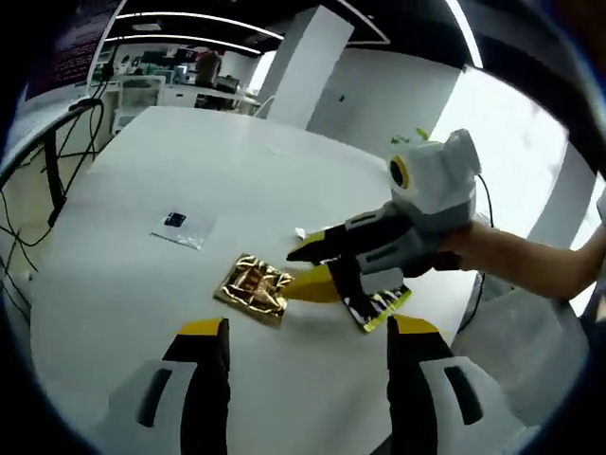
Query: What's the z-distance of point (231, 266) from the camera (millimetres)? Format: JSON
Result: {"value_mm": 188}
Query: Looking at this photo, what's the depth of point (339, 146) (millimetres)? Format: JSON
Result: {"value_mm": 1141}
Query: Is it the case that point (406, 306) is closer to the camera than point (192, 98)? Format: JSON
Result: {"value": true}
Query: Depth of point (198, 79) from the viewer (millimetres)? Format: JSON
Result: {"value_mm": 2618}
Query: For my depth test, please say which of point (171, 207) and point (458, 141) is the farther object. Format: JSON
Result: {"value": "point (171, 207)"}
